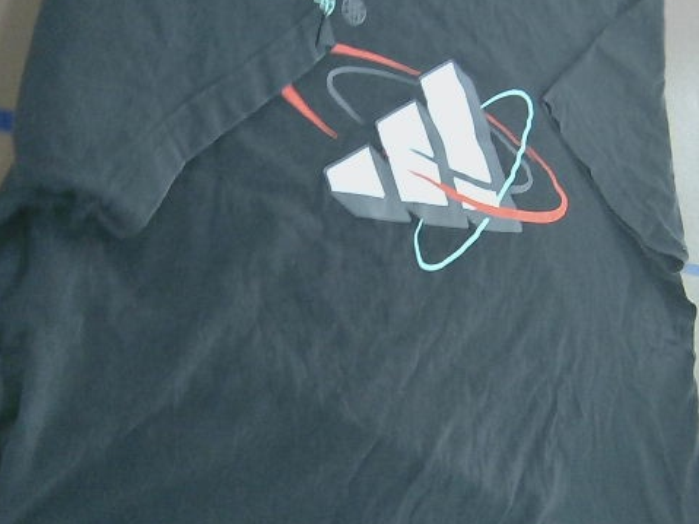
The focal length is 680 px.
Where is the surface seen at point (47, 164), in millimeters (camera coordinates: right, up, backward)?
(-120, 39, -273)

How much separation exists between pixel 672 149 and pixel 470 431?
0.355 metres

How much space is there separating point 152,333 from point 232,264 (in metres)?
0.054

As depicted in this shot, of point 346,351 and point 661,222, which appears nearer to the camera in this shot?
point 346,351

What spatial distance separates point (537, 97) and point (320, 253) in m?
0.234

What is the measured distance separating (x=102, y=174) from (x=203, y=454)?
0.468 ft

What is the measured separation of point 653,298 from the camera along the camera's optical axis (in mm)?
579

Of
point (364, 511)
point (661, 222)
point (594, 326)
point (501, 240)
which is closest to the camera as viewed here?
point (364, 511)

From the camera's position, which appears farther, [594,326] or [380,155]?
[594,326]

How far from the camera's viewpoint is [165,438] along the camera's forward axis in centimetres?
32.4

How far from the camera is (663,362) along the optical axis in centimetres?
58.0

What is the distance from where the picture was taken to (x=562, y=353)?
1.652 feet

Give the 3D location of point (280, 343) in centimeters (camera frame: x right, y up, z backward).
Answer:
(-3.7, -4.4, -36.5)

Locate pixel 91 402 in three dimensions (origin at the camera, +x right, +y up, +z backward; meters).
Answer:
(-0.115, -0.063, -0.305)

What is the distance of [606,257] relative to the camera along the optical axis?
1.785 ft

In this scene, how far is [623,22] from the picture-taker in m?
0.567

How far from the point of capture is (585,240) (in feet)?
1.741

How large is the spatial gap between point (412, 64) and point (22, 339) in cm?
28.2

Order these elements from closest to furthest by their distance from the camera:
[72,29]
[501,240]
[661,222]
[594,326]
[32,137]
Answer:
[32,137] → [72,29] → [501,240] → [594,326] → [661,222]

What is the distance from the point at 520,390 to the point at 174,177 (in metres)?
0.283

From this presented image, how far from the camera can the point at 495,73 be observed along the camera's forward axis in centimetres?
48.5

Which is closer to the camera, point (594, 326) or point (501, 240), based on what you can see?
point (501, 240)

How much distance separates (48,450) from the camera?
0.958 feet
